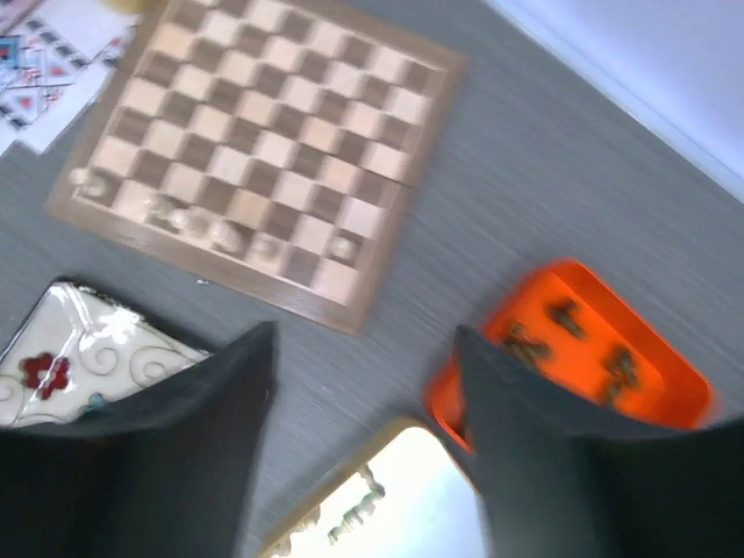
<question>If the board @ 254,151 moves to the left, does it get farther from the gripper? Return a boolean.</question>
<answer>True</answer>
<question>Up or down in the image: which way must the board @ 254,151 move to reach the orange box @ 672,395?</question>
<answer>down</answer>
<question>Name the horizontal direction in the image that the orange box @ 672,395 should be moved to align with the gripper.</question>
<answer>left</answer>
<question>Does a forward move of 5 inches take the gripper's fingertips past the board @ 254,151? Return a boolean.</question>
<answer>False</answer>
